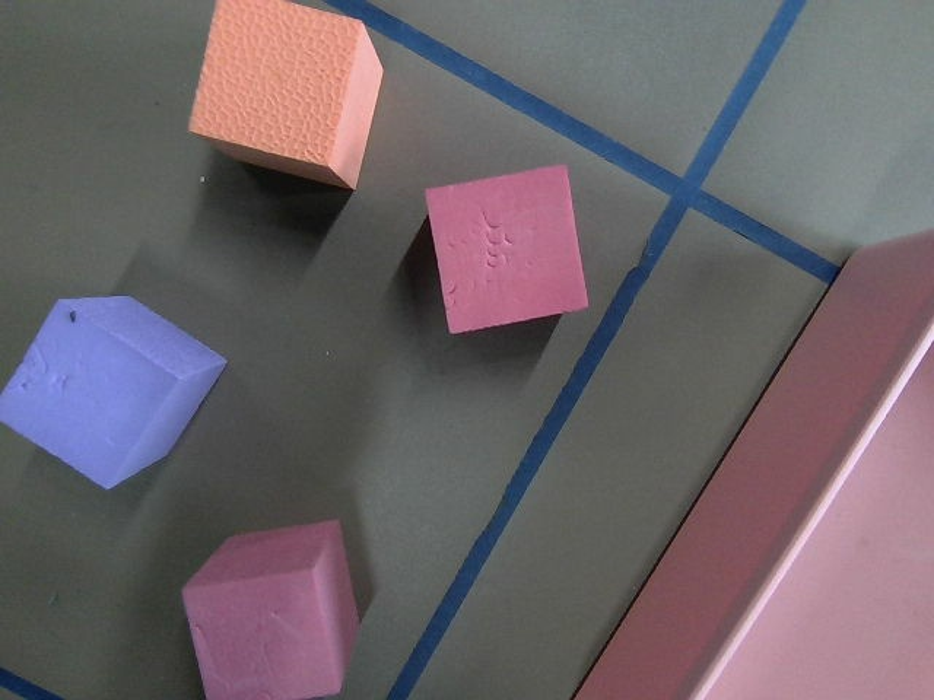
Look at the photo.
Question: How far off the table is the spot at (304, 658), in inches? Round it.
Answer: Its height is 2 in.

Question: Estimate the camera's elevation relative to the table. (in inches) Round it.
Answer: The camera is at 14 in.

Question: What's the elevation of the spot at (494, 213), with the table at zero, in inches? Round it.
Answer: It's 2 in up.

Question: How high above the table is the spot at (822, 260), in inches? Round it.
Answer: Its height is 0 in.

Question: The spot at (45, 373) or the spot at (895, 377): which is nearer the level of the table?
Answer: It's the spot at (45, 373).

